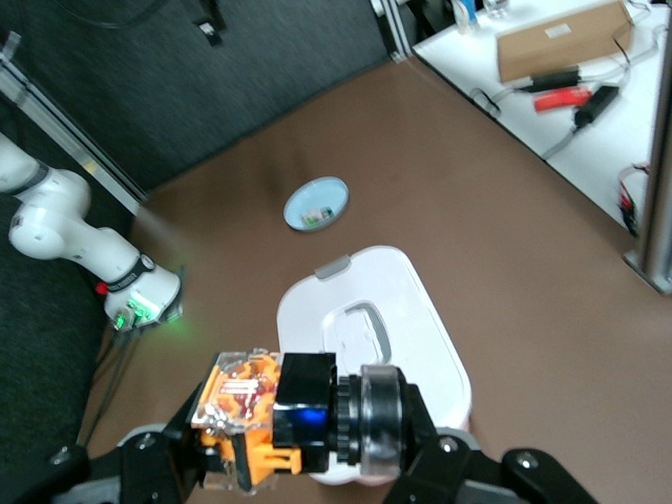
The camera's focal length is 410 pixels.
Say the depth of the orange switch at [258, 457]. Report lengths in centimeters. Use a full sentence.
Seen from the camera, the orange switch at [258, 457] lies at a depth of 11.8 cm.
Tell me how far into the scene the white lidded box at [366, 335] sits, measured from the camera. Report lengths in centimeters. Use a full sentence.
Relative to the camera, the white lidded box at [366, 335] sits at a depth of 58.0 cm.
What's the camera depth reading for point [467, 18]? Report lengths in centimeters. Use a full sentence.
From the viewpoint of this photo, point [467, 18] is 137.5 cm away.
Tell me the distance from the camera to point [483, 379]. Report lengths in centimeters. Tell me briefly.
The depth of point [483, 379] is 62.5 cm.
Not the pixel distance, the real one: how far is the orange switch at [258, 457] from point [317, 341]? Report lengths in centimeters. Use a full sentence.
In the real scene, the orange switch at [258, 457] and point [317, 341] are separated by 49.6 cm, point to point.
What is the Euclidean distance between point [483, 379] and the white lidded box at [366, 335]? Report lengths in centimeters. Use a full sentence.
The direct distance between point [483, 379] and the white lidded box at [366, 335] works out to 20.4 cm.
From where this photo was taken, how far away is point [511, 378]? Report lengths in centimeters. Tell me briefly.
Point [511, 378] lies at roughly 60.8 cm from the camera.
